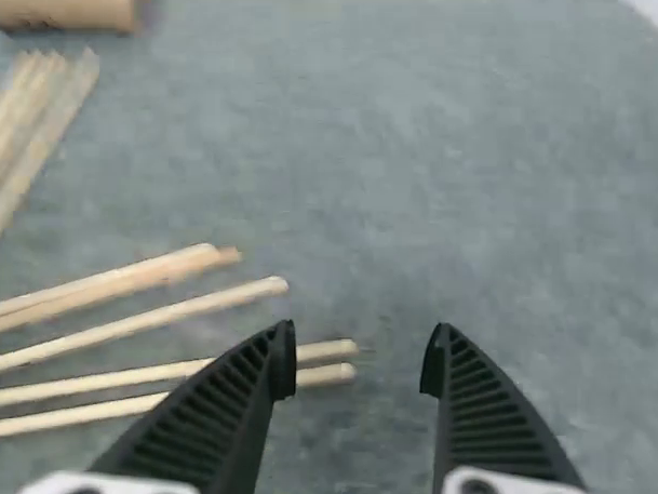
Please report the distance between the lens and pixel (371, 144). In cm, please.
26.3 centimeters

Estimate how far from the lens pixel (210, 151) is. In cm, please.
24.9 centimeters

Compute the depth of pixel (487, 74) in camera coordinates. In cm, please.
30.4 centimeters

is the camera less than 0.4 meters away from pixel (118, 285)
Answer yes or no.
yes

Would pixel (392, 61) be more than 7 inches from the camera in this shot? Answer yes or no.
yes

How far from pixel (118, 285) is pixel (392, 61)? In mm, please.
207 millimeters

